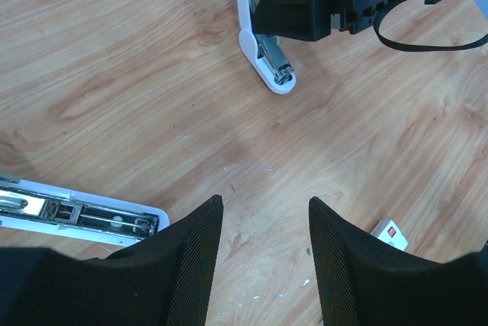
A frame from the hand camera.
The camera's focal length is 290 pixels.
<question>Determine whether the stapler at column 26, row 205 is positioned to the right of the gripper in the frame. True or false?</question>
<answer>false</answer>
